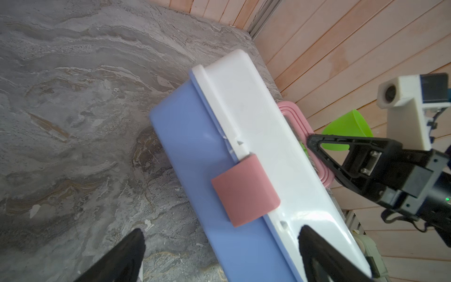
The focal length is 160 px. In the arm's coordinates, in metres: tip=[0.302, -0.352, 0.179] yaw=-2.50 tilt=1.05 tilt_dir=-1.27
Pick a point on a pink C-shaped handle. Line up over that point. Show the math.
Pink C-shaped handle: at (290, 111)
Where the gripper would land: (158, 237)
Offset right in the picture ≈ 0.117 m
Offset up in the picture ≈ 0.142 m
Picture right, in the arm's axes = (cos(yaw), sin(yaw)) = (cos(-2.50), sin(-2.50)) = (-0.801, -0.598)
Picture up, in the arm's axes = (-sin(yaw), cos(yaw)) = (0.598, -0.801)
Move = offset right × picture right + offset up × picture up = 0.117 × (-0.801, -0.598) + 0.142 × (0.598, -0.801) = (-0.009, -0.184) m
New position = tip + move = (0.302, -0.352) + (-0.009, -0.184) = (0.293, -0.536) m
Length of the move = √((-0.009)² + (-0.184)²) = 0.184 m
Lined up before moving (within 0.02 m)? 0.184 ≥ 0.02, so no
